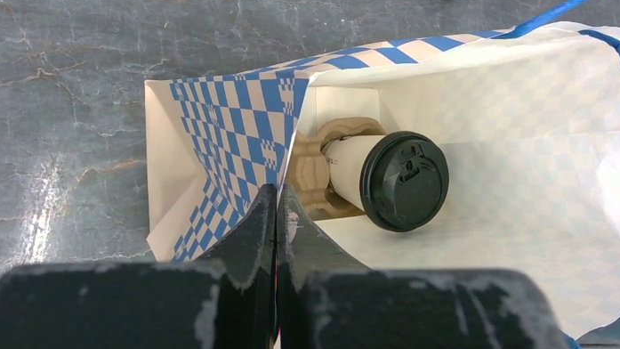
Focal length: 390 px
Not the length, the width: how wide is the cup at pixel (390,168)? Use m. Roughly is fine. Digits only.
0.11

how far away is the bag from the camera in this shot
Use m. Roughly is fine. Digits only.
0.29

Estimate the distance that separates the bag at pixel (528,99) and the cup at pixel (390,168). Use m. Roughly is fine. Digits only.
0.12

